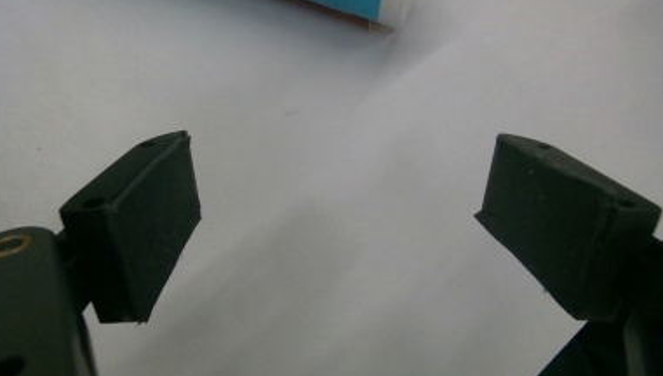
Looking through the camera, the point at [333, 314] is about 12.6cm away.
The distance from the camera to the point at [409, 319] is 12.9cm.
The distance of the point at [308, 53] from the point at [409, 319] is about 11.8cm.
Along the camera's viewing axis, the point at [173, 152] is 8.7cm out.
